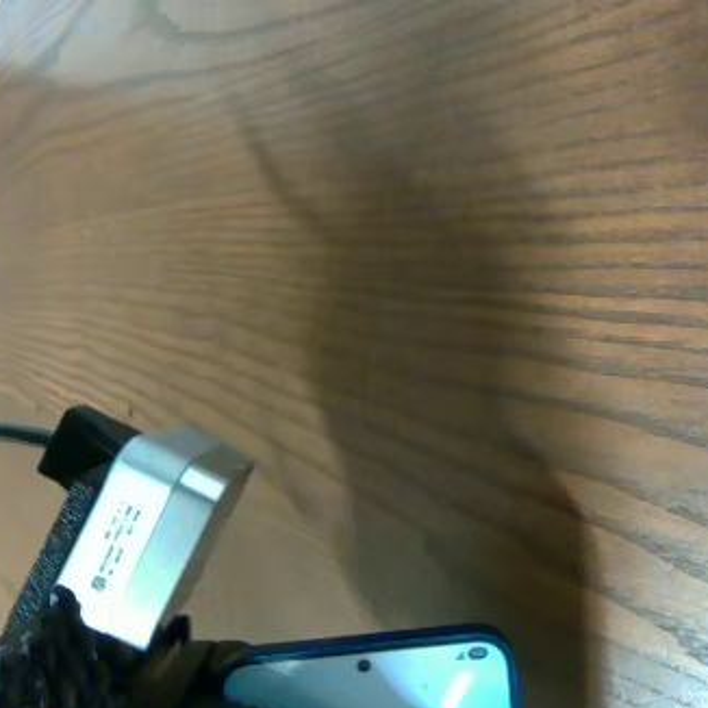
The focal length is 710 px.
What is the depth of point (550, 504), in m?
0.20
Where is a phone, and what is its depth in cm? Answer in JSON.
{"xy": [411, 693], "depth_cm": 17.5}
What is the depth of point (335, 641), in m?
0.18
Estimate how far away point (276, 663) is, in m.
0.18
